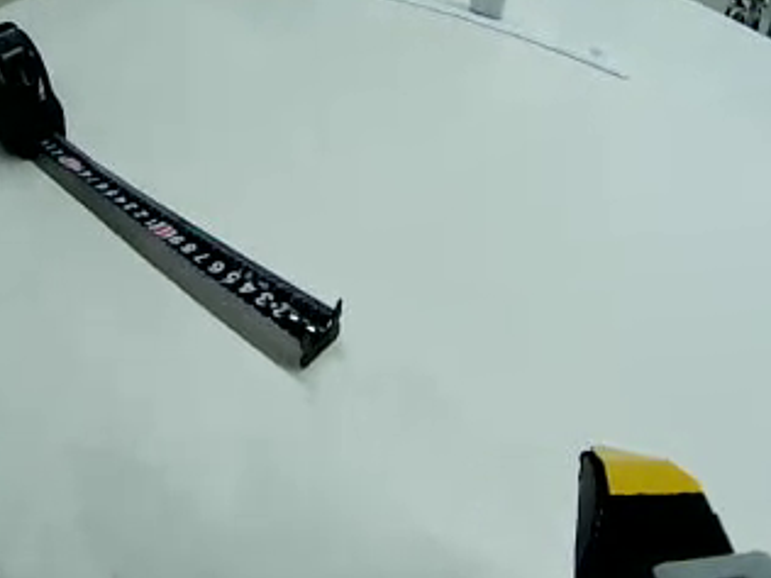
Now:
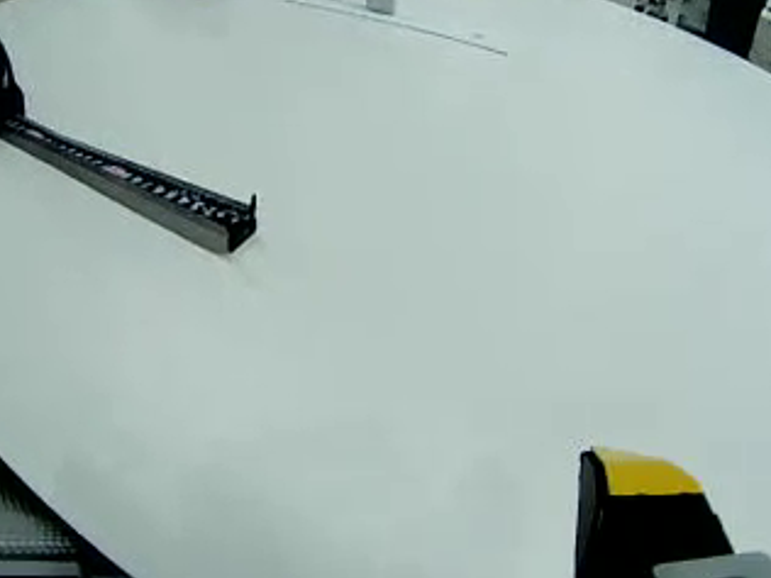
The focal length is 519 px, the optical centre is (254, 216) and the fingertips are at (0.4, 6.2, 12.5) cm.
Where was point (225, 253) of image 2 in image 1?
[295, 367]
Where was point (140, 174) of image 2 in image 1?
[195, 240]
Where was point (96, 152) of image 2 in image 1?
[140, 195]
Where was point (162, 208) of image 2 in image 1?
[219, 293]
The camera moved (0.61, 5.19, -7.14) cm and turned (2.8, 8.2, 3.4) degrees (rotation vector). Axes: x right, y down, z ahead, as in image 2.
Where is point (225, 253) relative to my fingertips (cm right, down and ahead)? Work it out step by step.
Match in image 1: (295, 367)
Lens distortion: small
With the camera's turn undone = (295, 367) rotated by (-2.8, -8.2, -3.4) degrees = (230, 394)
Shift in y = 394 - 253 = 141 px
Pixels from centre = 394 - 216 = 178 px
Depth = (focal length × move down - pixels from centre × move ahead) / shift = (519 × 5.19 - 178 × (-7.14)) / 141 = (2693.61 - (-1270.92)) / 141 = 3964.53 / 141 = 28.1 cm
Right of the camera = (x - centre x) × depth / focal length = (225 - 254) × 28.1 / 519 = -1.6 cm
Down from the camera = (y - centre y) × depth / focal length = (253 - 216) × 28.1 / 519 = 2.0 cm
From the fingertips = (right, down, depth) - fingertips = (-1.6, 2.0, 28.1) - (0.4, 6.2, 12.5) = (-2.0, -4.2, 15.6) cm
If I closed now, would that point be between the fingertips? no
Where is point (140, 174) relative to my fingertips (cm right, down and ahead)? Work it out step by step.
Match in image 1: (195, 240)
Lens distortion: small
With the camera's turn undone = (195, 240) rotated by (-2.8, -8.2, -3.4) degrees = (120, 272)
Shift in y = 272 - 174 = 98 px
Pixels from centre = 272 - 216 = 56 px
Depth = (focal length × move down - pixels from centre × move ahead) / shift = (519 × 5.19 - 56 × (-7.14)) / 98 = (2693.61 - (-399.84)) / 98 = 3093.45 / 98 = 31.6 cm
Right of the camera ≈ -7.1 cm
Down from the camera ≈ -2.6 cm
From the fingertips = (right, down, depth) - fingertips = (-7.1, -2.6, 31.6) - (0.4, 6.2, 12.5) = (-7.5, -8.8, 19.1) cm
If I closed now, would that point be between the fingertips? no
